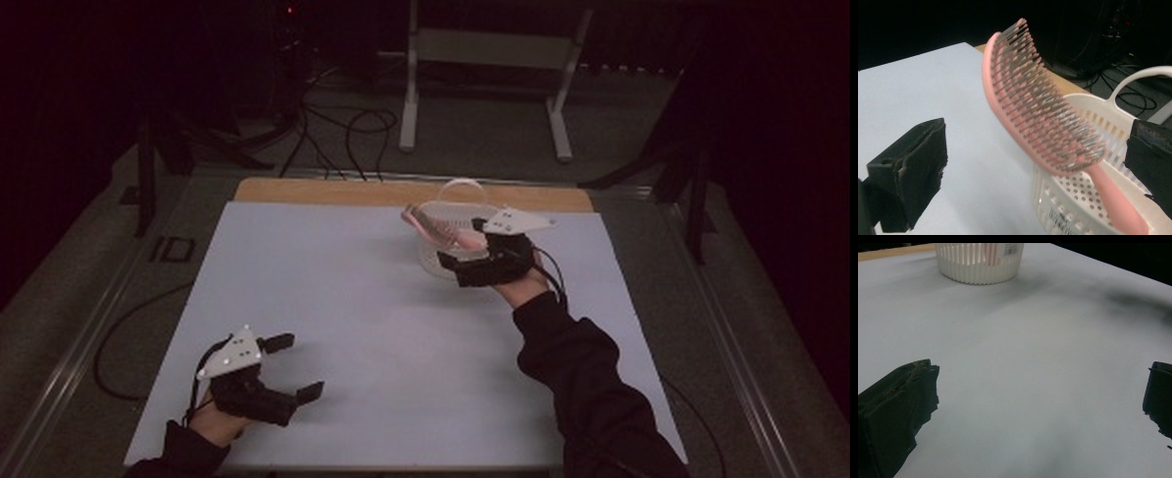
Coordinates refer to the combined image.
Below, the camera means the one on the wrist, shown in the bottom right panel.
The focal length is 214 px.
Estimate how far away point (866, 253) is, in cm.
41.1
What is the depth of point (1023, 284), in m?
0.38
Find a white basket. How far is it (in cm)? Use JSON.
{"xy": [979, 266], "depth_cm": 32.2}
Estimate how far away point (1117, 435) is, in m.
0.18
